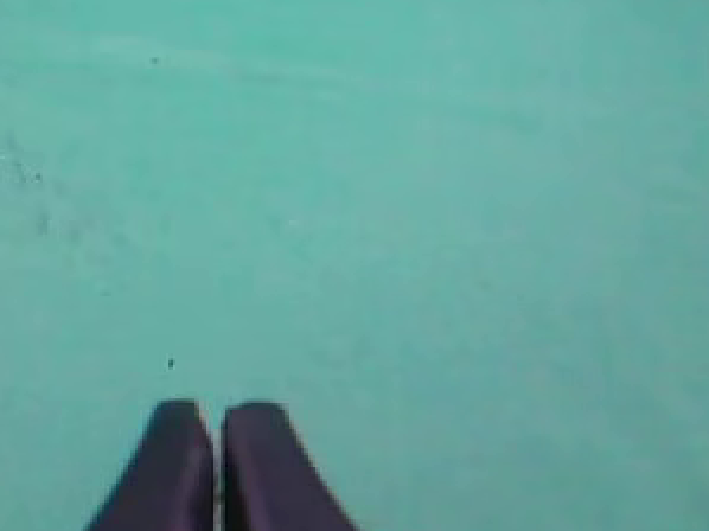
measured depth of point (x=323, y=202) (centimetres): 34.7
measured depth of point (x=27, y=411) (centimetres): 28.1
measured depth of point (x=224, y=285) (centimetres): 31.8
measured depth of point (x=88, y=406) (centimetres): 28.4
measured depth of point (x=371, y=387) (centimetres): 30.0
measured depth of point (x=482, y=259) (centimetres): 33.8
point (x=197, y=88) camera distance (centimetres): 38.0
